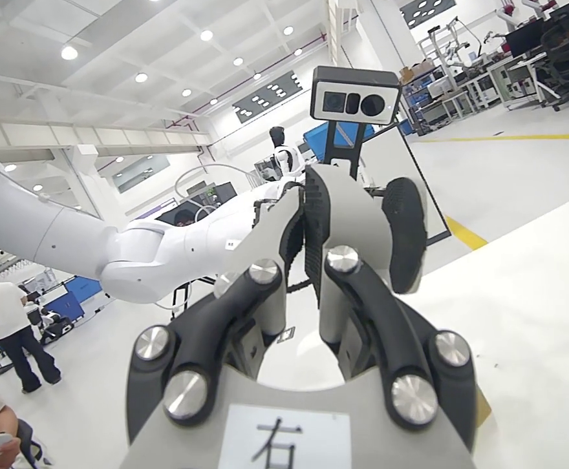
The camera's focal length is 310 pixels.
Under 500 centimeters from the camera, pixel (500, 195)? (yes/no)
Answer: Yes
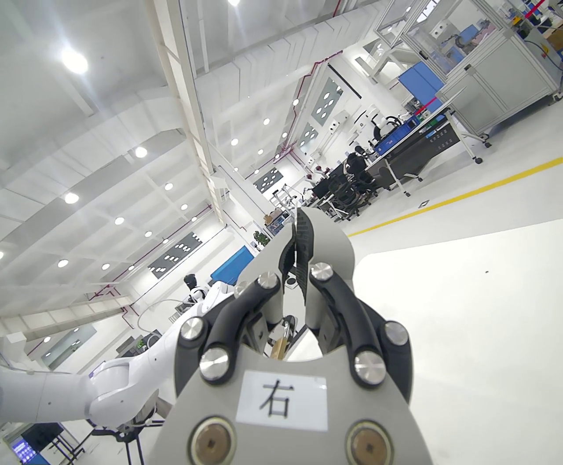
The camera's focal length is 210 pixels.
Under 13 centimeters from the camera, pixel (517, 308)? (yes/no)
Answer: No
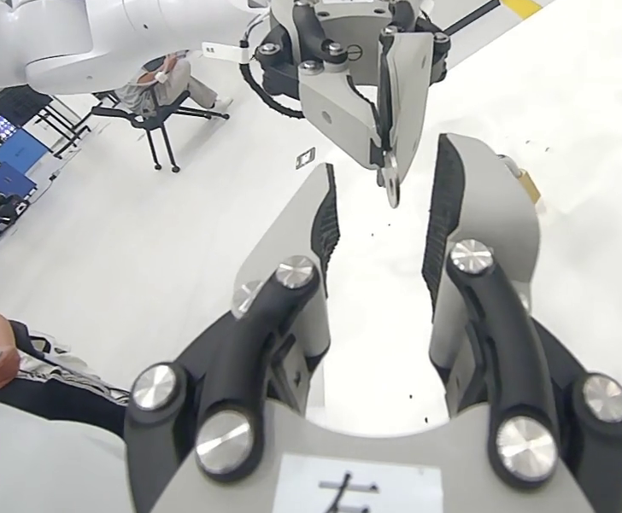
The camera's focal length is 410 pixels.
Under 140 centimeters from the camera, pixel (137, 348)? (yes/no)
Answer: No
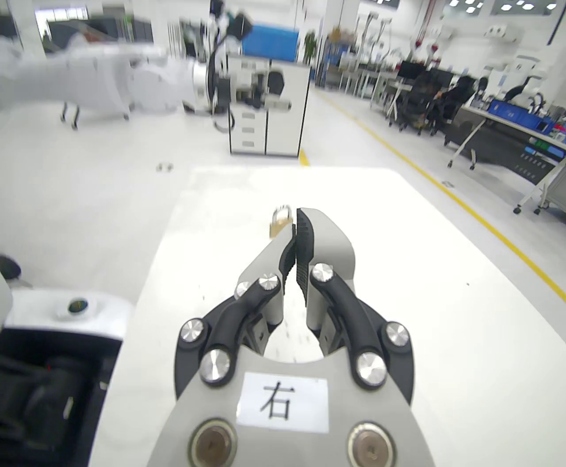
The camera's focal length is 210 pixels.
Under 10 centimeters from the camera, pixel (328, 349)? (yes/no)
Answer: Yes
